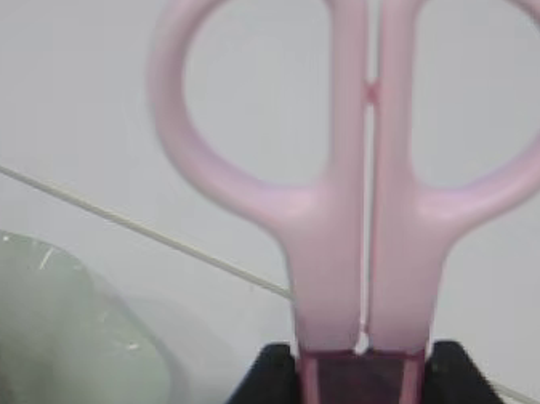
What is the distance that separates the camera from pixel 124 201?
442mm

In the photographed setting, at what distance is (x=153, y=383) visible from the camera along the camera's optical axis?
300mm

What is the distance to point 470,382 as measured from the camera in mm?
100

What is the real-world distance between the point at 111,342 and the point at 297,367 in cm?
21.9

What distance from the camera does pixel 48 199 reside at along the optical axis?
442mm

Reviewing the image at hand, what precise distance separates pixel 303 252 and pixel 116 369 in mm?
224

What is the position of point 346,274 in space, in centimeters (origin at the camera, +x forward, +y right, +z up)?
(10.5, 1.0, -1.0)

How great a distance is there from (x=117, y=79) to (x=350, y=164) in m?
0.446

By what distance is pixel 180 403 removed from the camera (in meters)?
0.351

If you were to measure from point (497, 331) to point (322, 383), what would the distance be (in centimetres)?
29.7

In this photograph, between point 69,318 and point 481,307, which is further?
point 481,307

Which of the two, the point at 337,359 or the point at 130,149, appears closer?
the point at 337,359

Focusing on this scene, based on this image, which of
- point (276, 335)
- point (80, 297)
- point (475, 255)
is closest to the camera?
point (80, 297)

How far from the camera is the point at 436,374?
0.103 meters

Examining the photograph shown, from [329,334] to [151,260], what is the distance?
1.021ft

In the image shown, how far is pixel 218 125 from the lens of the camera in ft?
1.630

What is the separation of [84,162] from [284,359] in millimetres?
372

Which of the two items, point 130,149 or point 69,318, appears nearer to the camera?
point 69,318

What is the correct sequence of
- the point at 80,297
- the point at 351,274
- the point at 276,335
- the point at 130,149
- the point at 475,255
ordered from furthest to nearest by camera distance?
1. the point at 130,149
2. the point at 475,255
3. the point at 276,335
4. the point at 80,297
5. the point at 351,274

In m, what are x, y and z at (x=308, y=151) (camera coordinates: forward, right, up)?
(0.481, 0.023, 0.031)

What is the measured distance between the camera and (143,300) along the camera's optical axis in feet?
1.286

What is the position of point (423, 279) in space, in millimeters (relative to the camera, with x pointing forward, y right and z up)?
(105, 21, -11)

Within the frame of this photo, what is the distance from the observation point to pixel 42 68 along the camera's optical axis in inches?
20.92
